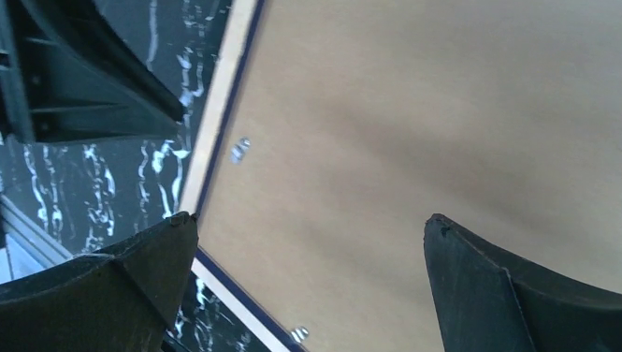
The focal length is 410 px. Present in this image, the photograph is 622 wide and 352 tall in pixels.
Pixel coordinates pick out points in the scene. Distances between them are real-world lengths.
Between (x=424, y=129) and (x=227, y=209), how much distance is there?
15.9 centimetres

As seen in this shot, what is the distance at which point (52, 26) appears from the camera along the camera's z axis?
200 mm

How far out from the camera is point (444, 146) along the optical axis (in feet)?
0.636

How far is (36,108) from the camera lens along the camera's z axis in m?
0.221

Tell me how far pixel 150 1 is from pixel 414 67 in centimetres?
21.4

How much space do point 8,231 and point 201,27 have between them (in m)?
0.546

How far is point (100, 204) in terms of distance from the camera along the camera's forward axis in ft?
1.403

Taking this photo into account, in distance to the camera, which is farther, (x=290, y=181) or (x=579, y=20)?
(x=290, y=181)

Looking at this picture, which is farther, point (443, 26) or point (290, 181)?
point (290, 181)

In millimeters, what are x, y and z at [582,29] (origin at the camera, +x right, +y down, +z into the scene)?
(108, -58, 154)

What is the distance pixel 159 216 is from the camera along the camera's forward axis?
0.369 meters

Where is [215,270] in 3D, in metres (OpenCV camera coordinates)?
(-0.074, 0.073, 0.318)

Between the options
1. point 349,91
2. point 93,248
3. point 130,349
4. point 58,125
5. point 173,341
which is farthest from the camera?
point 93,248

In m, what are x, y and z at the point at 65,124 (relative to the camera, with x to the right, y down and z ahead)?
(-0.143, -0.030, 0.241)

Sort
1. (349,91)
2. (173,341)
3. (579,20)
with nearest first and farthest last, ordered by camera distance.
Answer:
(579,20) < (349,91) < (173,341)

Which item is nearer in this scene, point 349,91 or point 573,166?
point 573,166

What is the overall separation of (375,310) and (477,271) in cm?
15.8

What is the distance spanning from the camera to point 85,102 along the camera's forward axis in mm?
232

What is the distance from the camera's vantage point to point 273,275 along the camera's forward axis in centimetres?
28.7

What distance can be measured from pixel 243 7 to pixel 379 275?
0.560 feet

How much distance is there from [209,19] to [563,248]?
0.246 meters

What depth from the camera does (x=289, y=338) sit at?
0.293 meters

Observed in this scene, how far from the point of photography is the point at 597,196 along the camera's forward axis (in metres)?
0.165
